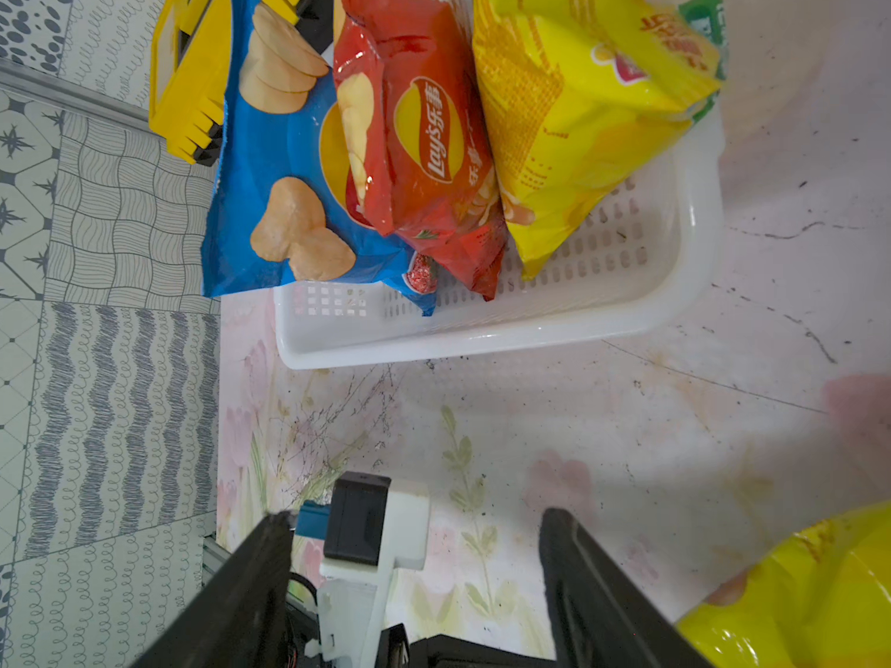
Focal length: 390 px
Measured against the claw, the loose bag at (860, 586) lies right.
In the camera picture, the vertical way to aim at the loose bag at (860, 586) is down.
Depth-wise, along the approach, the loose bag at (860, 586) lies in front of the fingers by 2.5 cm.
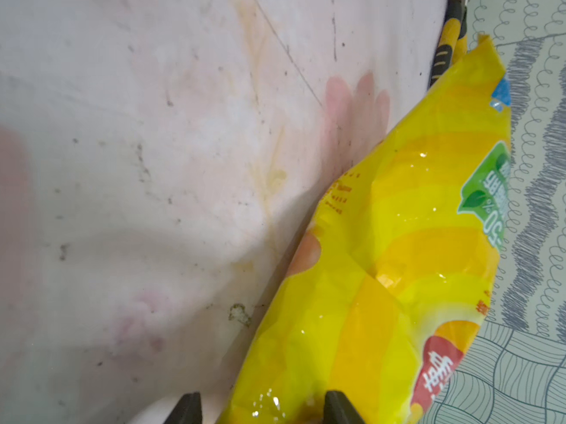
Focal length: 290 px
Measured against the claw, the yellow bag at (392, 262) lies right.
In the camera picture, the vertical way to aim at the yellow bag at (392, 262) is up.
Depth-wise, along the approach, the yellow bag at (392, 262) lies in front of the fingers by 4.1 cm.
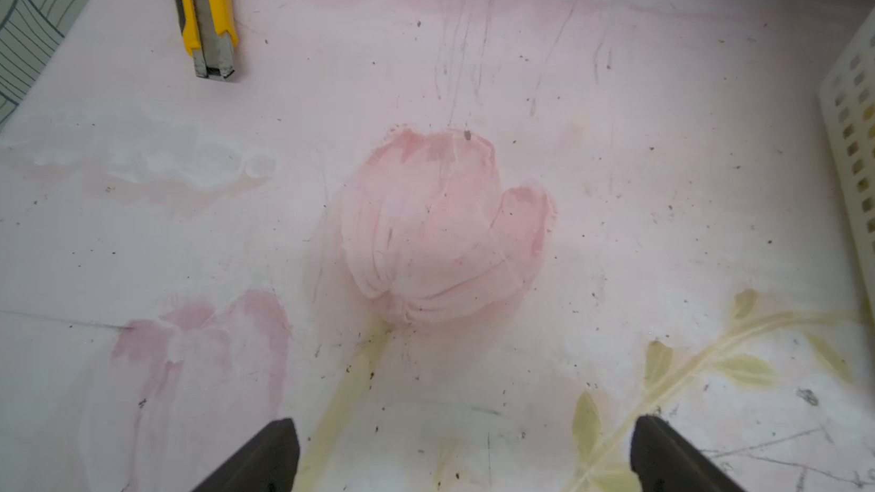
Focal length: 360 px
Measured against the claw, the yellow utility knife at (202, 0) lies left.
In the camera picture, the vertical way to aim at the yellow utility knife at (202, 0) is up.
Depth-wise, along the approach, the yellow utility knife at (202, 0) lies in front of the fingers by 19.8 cm.
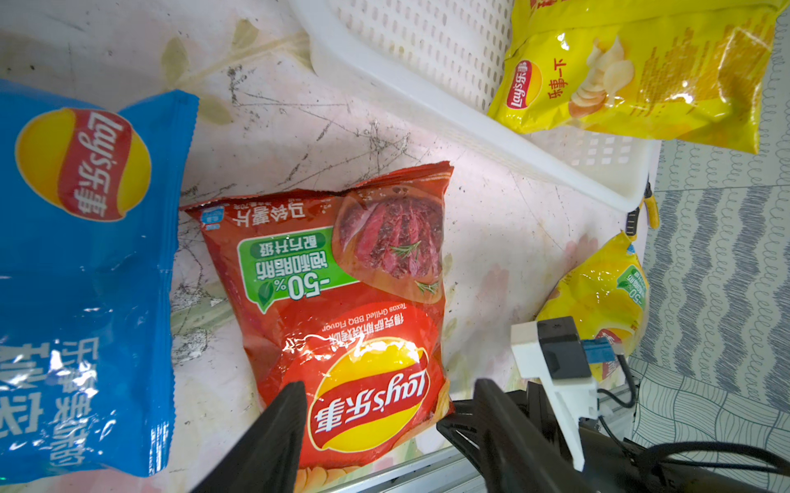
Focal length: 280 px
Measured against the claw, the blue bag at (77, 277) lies left.
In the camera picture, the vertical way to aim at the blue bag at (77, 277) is up.
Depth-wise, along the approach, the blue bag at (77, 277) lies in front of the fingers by 2.6 cm.
